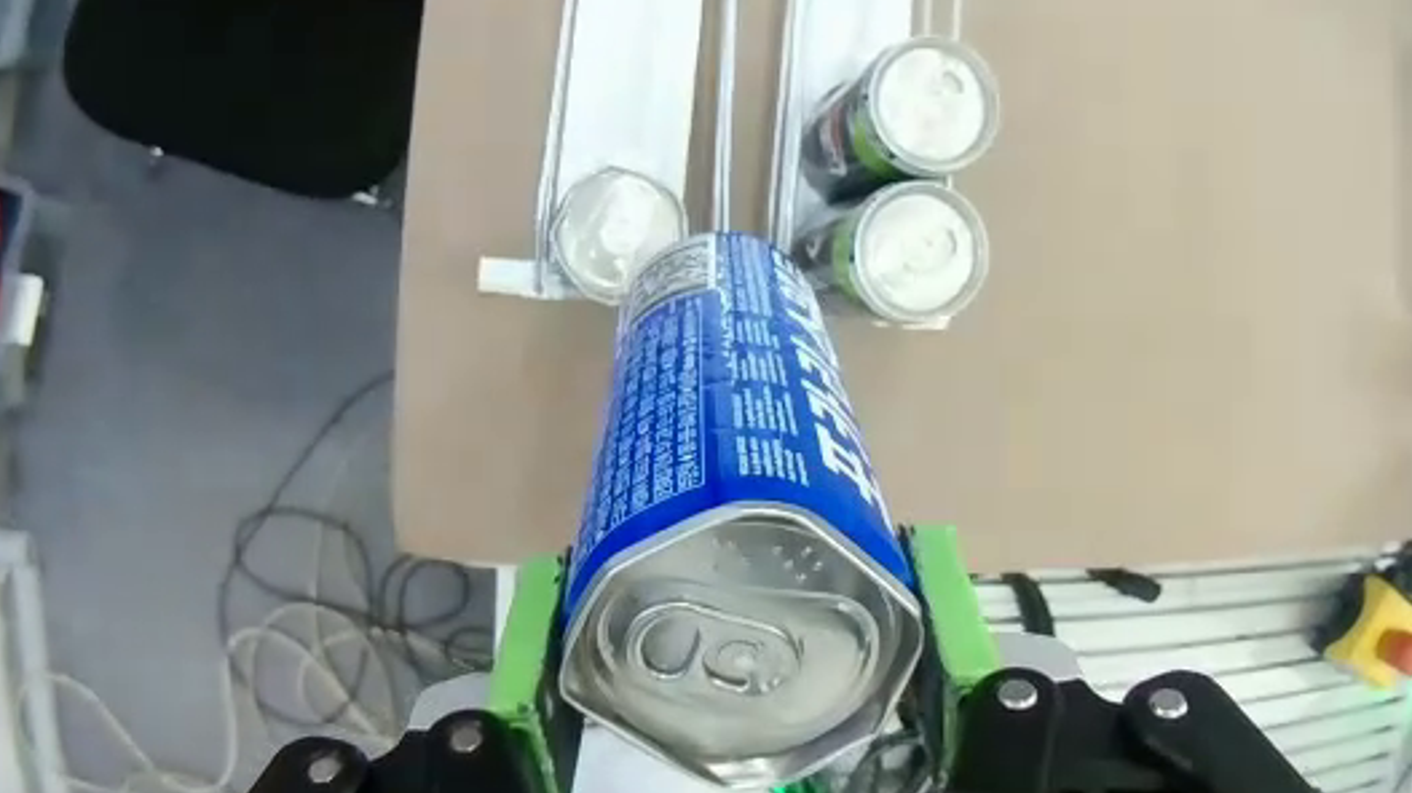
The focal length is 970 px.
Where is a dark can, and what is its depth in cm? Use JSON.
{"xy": [917, 113], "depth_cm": 36.5}
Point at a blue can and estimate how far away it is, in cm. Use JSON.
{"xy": [743, 633], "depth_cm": 12.7}
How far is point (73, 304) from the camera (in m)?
1.322
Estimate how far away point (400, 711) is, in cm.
137.7
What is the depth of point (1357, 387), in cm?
55.6
